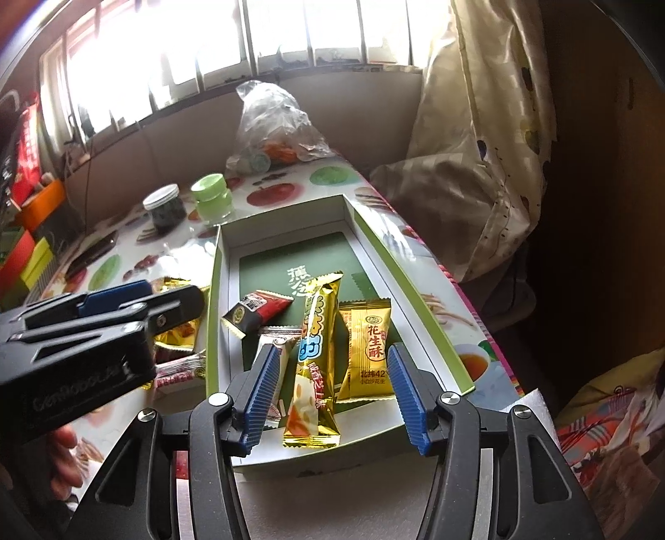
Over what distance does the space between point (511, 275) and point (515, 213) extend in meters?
0.19

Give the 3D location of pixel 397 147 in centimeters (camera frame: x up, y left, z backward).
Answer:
(37.5, -18.4, -62.0)

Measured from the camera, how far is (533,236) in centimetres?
54.4

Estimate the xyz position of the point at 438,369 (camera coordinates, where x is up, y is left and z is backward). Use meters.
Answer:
(-0.059, -0.072, -0.156)

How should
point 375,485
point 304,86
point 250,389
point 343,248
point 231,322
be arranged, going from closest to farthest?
1. point 250,389
2. point 375,485
3. point 231,322
4. point 343,248
5. point 304,86

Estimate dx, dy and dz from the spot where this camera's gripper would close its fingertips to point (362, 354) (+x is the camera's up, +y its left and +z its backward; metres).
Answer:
(-0.008, -0.018, -0.024)

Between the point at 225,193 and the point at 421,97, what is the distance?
1.845 feet

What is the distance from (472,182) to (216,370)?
57.8 centimetres

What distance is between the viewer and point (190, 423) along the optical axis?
0.06m

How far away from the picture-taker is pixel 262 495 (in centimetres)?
10.7

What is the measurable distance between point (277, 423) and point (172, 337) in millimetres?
119

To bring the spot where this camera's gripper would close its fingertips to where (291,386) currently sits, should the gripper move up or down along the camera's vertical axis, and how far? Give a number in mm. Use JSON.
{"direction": "down", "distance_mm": 31}

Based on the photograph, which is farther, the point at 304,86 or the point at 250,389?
the point at 304,86

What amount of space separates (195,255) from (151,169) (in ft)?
1.50

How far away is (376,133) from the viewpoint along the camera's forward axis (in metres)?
0.59

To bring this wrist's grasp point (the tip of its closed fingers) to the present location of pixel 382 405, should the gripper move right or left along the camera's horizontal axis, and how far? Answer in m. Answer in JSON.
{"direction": "right", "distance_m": 0.031}

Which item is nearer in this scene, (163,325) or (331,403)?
(163,325)

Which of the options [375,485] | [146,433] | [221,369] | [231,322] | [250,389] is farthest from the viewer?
[231,322]

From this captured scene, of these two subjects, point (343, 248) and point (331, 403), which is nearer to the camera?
point (331, 403)

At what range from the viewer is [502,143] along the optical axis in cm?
38.0

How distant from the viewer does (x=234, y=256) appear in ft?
0.90

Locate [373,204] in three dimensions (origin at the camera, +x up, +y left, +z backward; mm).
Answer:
(106, -57, -330)

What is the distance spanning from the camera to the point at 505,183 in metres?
0.41

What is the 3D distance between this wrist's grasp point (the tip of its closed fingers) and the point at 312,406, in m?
0.04

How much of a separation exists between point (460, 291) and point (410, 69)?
2.153 ft

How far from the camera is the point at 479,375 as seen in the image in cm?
15.0

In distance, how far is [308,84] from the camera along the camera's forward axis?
483 millimetres
